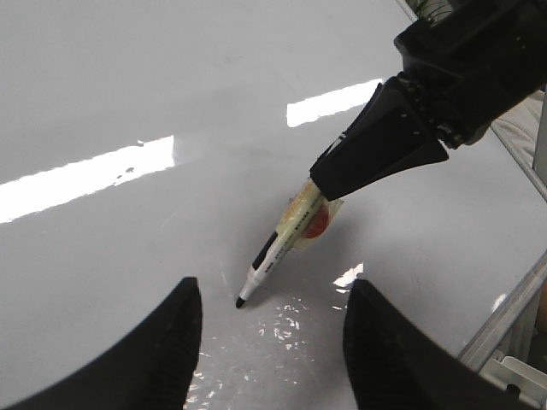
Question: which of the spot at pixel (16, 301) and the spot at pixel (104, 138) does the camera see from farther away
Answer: the spot at pixel (104, 138)

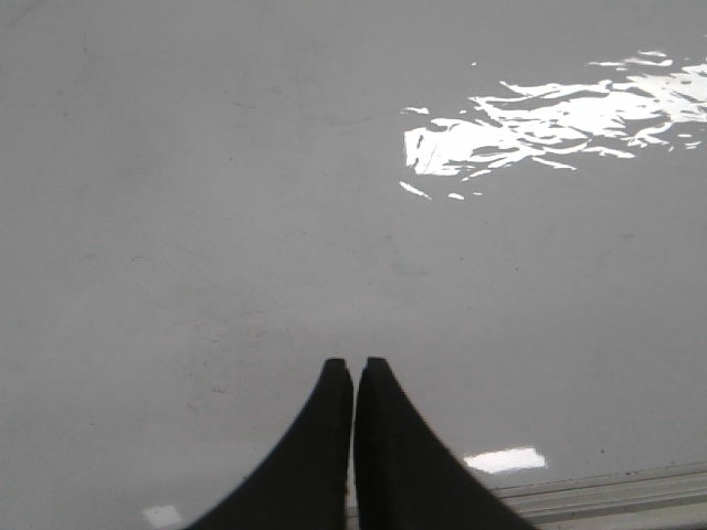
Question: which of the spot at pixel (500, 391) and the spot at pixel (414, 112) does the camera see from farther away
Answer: the spot at pixel (414, 112)

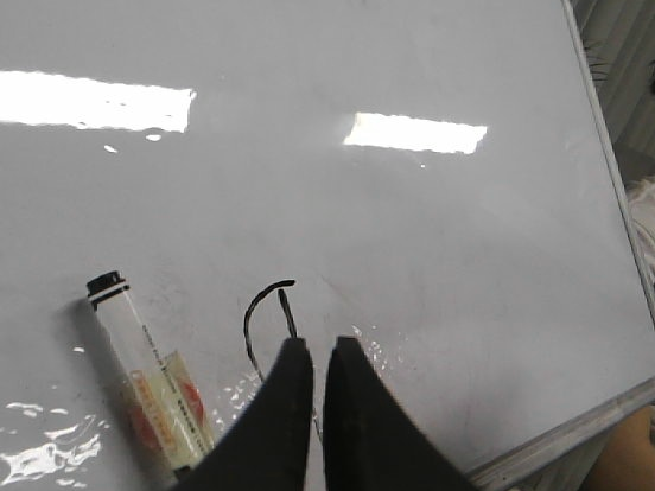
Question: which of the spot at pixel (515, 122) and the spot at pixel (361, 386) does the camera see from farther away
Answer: the spot at pixel (515, 122)

